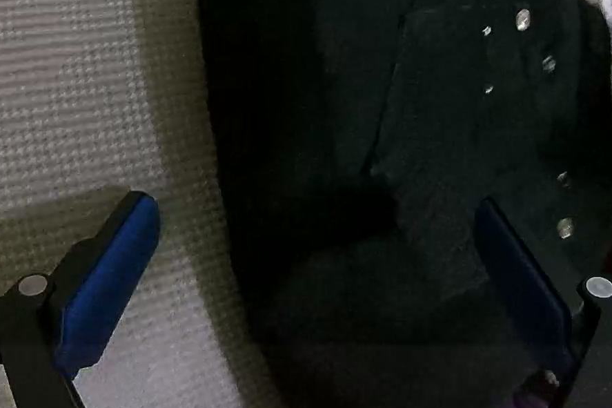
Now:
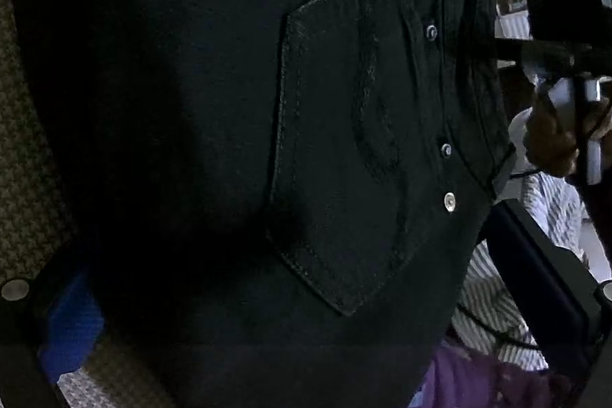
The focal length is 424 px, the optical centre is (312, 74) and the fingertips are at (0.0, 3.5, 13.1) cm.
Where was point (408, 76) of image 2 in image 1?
[523, 99]
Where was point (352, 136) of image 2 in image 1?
[462, 137]
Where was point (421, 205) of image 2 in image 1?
[533, 221]
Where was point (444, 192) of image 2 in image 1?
[559, 217]
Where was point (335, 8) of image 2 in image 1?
[451, 22]
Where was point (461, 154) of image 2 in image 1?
[578, 187]
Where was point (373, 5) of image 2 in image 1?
[489, 29]
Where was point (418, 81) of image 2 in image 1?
[534, 107]
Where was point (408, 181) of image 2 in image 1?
[519, 194]
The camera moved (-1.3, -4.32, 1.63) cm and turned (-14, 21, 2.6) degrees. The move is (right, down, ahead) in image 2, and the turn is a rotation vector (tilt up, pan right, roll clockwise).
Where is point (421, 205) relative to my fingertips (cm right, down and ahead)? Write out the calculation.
Match in image 1: (533, 221)
Lens distortion: large, but it mostly cancels out here
Without the rotation = (533, 221) rotated by (14, -21, -2.6) degrees = (358, 96)
Disparity in y = 96 - 205 = -109 px
Pixels from centre = 96 - 74 = 22 px
Depth = (focal length * move down - pixels from centre * move ahead) / disparity = (424 * (-4.32) - 22 * 1.63) / (-109) = (-1831.68 - 35.86) / (-109) = -1867.54 / (-109) = 17.1 cm
Right of the camera ≈ 4.7 cm
Down from the camera ≈ 5.6 cm
Offset = (right, down, depth) - fingertips = (4.7, 5.6, 17.1) - (0.0, 3.5, 13.1) = (4.7, 2.1, 4.0) cm
Between the fingers? no
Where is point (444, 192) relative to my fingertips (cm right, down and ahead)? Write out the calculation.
Match in image 1: (559, 217)
Lens distortion: too large to triangulate
Depth by eye ≈ 19.7 cm
Right of the camera ≈ 6.5 cm
Down from the camera ≈ 5.8 cm
Offset = (right, down, depth) - fingertips = (6.5, 5.8, 19.7) - (0.0, 3.5, 13.1) = (6.5, 2.3, 6.6) cm
Between the fingers? no
